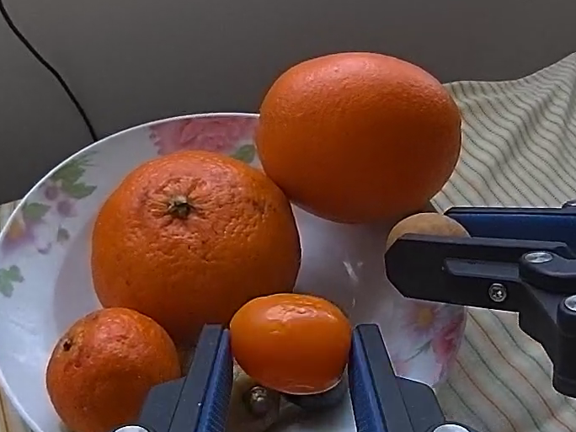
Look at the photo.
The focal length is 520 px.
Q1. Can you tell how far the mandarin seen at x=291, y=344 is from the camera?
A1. About 11.0 centimeters

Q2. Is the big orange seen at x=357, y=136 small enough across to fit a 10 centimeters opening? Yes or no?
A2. Yes

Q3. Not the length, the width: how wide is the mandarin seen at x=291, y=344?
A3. About 2.7 centimeters

